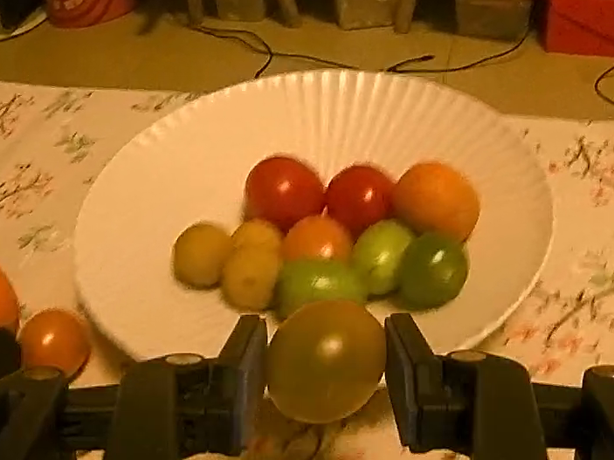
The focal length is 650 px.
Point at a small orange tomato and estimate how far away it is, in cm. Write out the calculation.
Position in the image: (317, 239)
Edge pixels: (285, 237), (351, 238)
Span in pixels = sqrt((351 - 285)**2 + (238 - 237)**2) = 66 px
True span ~ 2.8 cm
Depth = focal length * true span / span in pixels = 650 * 2.8 / 66 = 27.6 cm
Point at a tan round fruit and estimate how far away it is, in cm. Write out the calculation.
Position in the image: (200, 250)
Edge pixels: (188, 284), (211, 222)
Span in pixels = sqrt((211 - 188)**2 + (284 - 222)**2) = 66 px
True span ~ 2.8 cm
Depth = focal length * true span / span in pixels = 650 * 2.8 / 66 = 27.6 cm
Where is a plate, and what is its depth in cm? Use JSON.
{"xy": [181, 172], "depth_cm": 32.3}
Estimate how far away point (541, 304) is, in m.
0.265
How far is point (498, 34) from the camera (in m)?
1.173
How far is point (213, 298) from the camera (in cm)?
26.6
